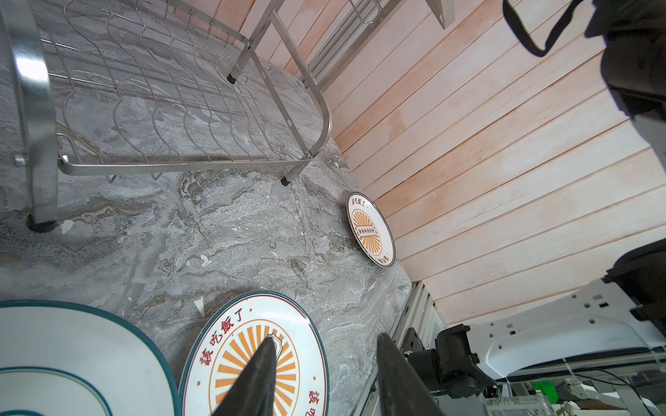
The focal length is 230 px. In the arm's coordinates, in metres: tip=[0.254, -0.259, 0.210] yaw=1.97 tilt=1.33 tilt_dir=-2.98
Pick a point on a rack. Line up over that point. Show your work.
Rack: pixel (137, 97)
Where the gripper would land: (179, 397)
Offset right in the image: about -0.166 m
Offset up in the image: about 0.280 m
Image right, in the arm's axes = (cos(yaw), sin(yaw)) = (cos(1.97), sin(1.97)) = (-0.389, 0.921)
Image up, in the arm's axes = (-sin(yaw), cos(yaw)) = (-0.921, -0.389)
Move = offset right * image right + offset up * image up = -0.166 * (-0.389, 0.921) + 0.280 * (-0.921, -0.389) = (-0.193, -0.262) m
New position = tip + move = (0.254, -0.259) + (-0.193, -0.262) = (0.061, -0.521) m
Distance to move = sqrt((-0.193)^2 + (-0.262)^2) = 0.325 m
Already lined up (within 0.02 m)? 0.325 >= 0.02, so no
